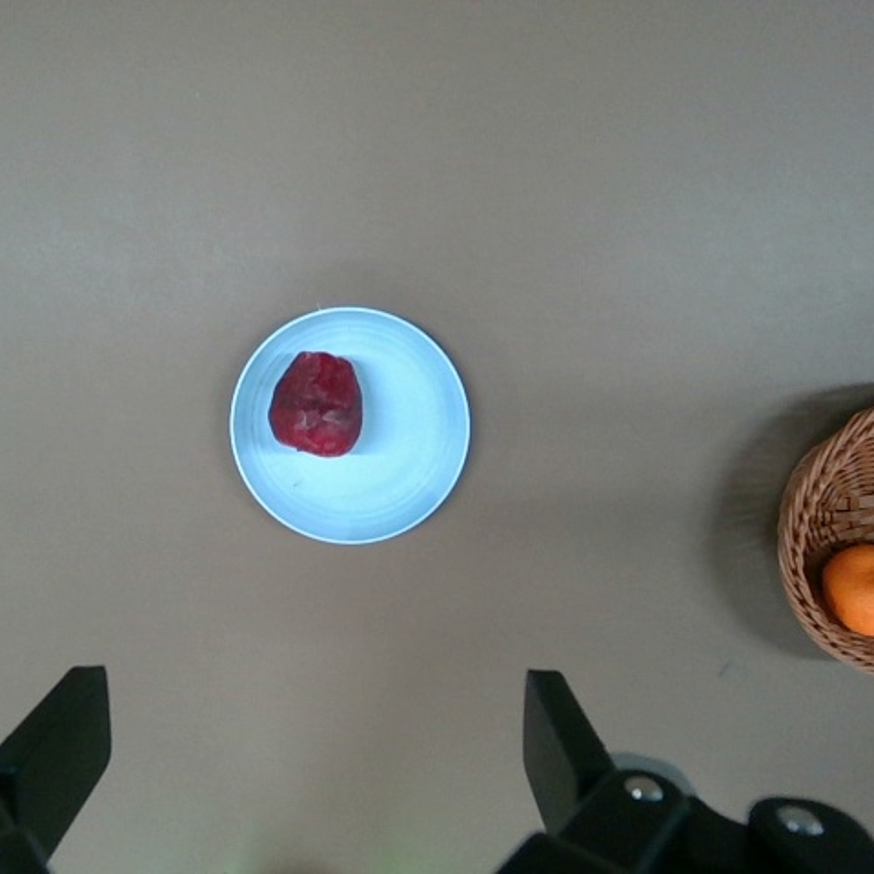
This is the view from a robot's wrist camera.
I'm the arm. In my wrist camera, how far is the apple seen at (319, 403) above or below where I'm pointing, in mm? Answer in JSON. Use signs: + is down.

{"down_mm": -61}

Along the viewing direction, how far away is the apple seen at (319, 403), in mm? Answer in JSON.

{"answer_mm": 530}

